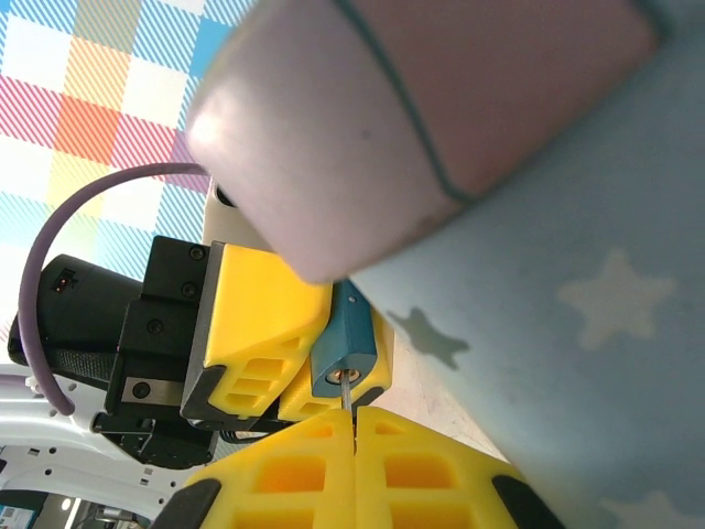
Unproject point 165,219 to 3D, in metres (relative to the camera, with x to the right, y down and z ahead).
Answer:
(-0.302, -0.077, 0.719)

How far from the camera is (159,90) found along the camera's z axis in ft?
2.21

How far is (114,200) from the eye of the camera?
69.6 centimetres

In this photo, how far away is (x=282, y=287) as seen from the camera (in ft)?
0.36

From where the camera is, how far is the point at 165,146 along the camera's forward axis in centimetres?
69.5

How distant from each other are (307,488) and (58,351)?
19.8 cm

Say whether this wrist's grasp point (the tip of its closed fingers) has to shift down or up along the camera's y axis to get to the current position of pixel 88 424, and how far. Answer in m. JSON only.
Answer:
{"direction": "down", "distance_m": 0.070}

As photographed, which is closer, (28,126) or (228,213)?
(228,213)

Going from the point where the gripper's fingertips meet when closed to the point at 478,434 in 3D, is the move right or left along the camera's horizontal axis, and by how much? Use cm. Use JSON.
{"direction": "right", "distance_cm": 7.1}

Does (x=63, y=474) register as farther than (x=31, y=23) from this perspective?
No

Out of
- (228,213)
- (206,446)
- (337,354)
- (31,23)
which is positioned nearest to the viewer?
(337,354)

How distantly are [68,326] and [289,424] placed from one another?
0.13 meters

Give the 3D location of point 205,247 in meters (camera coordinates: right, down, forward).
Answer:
(-0.057, -0.007, 0.173)

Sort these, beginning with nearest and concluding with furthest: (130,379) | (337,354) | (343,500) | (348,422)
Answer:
(343,500), (348,422), (337,354), (130,379)

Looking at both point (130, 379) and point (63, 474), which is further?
point (63, 474)

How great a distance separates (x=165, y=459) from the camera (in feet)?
0.88

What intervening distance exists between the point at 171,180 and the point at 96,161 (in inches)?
4.65

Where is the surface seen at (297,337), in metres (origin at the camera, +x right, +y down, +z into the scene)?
(-0.012, 0.018, 0.107)

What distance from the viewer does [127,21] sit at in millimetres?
648

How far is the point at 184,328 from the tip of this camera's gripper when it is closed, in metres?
0.10

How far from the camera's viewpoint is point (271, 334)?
106 millimetres

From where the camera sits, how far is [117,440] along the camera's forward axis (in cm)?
28.1

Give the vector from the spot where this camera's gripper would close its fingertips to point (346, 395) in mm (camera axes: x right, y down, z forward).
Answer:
(-2, -1, 22)

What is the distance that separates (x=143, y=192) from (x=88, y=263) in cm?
52.1

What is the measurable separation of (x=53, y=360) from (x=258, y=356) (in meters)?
0.16

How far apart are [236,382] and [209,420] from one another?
3.2 centimetres

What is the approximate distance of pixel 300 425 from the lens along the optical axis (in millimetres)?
81
